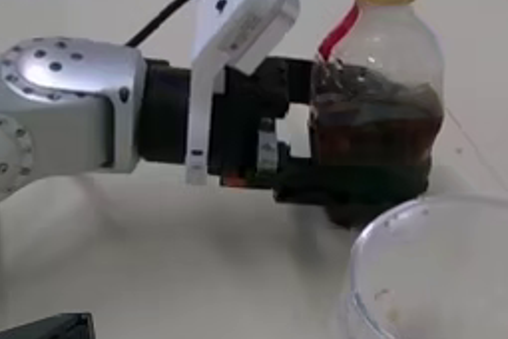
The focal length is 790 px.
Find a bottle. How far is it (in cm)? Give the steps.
Location: (377, 110)
Opposite edges: (313, 85), (441, 85)
Apparent size = 441 - 313 = 128 px
Physical size ~ 6.3 cm
Depth = focal length * physical size / apparent size = 790 * 6.3 / 128 = 38.9 cm
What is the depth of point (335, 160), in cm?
39.4
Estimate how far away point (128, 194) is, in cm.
45.5
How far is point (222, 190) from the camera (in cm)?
45.5
